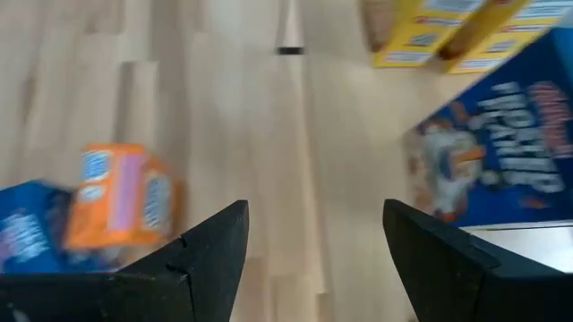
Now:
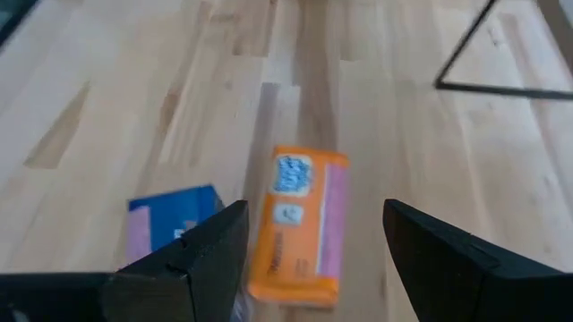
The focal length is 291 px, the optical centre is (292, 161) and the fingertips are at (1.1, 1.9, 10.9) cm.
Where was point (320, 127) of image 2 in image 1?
[176, 103]
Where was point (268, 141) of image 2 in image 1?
[129, 122]
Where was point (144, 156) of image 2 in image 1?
[11, 145]
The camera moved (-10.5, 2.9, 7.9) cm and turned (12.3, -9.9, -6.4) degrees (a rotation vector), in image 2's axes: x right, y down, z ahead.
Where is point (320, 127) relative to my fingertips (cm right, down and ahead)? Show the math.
Match in image 1: (176, 103)
Lens distortion: small
With the camera's turn undone = (176, 103) rotated by (-12.3, 9.9, 6.4) degrees = (236, 159)
Disparity in x = 236 - 320 = -84 px
Pixels from centre = 236 - 292 = -56 px
Depth = (focal length * move right - pixels from centre * move ahead) / disparity = (291 * (-10.5) - (-56) * 7.9) / (-84) = (-3055.5 - (-442.4)) / (-84) = -2613.1 / (-84) = 31.1 cm
Right of the camera = (x - centre x) * depth / focal length = (320 - 292) * 31.1 / 291 = 3.0 cm
Down from the camera = (y - centre y) * depth / focal length = (127 - 161) * 31.1 / 291 = -3.6 cm
Offset = (right, down, depth) - fingertips = (3.0, -3.6, 31.1) - (1.1, 1.9, 10.9) = (1.9, -5.5, 20.2) cm
Between the fingers? no
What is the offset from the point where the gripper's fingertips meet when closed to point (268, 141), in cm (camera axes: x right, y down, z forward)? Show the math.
Match in image 1: (129, 122)
Lens distortion: small
With the camera's turn undone = (129, 122) rotated by (-12.3, 9.9, 6.4) degrees = (193, 172)
Disparity in x = 193 - 268 = -75 px
Pixels from centre = 193 - 292 = -99 px
Depth = (focal length * move right - pixels from centre * move ahead) / disparity = (291 * (-10.5) - (-99) * 7.9) / (-75) = (-3055.5 - (-782.1)) / (-75) = -2273.4 / (-75) = 30.3 cm
Right of the camera = (x - centre x) * depth / focal length = (268 - 292) * 30.3 / 291 = -2.5 cm
Down from the camera = (y - centre y) * depth / focal length = (141 - 161) * 30.3 / 291 = -2.1 cm
Offset = (right, down, depth) - fingertips = (-2.5, -2.1, 30.3) - (1.1, 1.9, 10.9) = (-3.6, -4.0, 19.4) cm
Between the fingers? no
